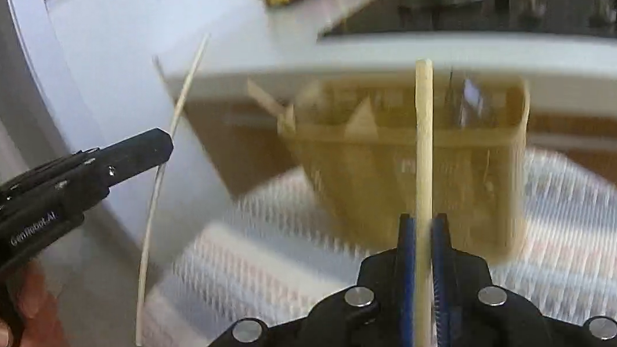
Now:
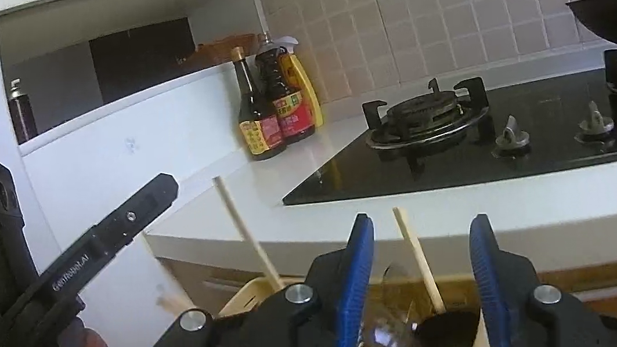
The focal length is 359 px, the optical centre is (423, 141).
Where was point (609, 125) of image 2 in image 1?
[613, 16]
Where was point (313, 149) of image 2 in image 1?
[327, 2]
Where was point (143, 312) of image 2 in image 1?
hidden
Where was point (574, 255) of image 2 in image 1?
[574, 101]
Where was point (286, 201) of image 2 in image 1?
[321, 35]
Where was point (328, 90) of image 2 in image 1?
out of view
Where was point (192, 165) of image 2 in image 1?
[211, 11]
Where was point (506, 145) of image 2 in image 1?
[526, 9]
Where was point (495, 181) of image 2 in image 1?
[514, 35]
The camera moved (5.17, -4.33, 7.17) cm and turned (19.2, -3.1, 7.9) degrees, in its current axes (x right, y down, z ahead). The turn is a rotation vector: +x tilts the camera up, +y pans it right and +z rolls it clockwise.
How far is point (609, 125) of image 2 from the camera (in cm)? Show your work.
Match in image 1: (613, 16)
Lens distortion: too large to triangulate
Depth by eye ≈ 35.7 cm
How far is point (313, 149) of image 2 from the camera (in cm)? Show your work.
Match in image 1: (327, 2)
Lens distortion: too large to triangulate
Depth by eye ≈ 73.4 cm
